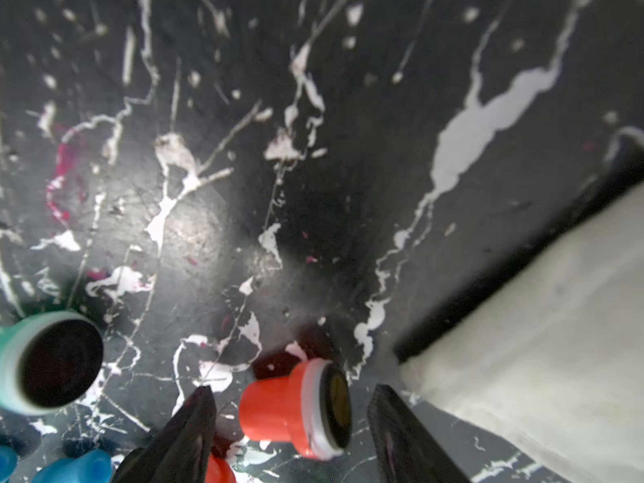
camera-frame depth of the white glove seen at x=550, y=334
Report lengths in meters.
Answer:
approximately 0.089 m
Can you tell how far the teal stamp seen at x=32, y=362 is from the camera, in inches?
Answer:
approximately 2.6 in
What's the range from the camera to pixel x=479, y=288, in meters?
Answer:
approximately 0.086 m
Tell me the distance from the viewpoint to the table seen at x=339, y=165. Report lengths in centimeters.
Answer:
approximately 6.6 cm
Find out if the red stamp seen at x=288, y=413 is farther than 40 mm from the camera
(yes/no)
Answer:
yes
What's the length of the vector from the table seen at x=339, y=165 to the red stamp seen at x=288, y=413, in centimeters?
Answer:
approximately 6.5 cm
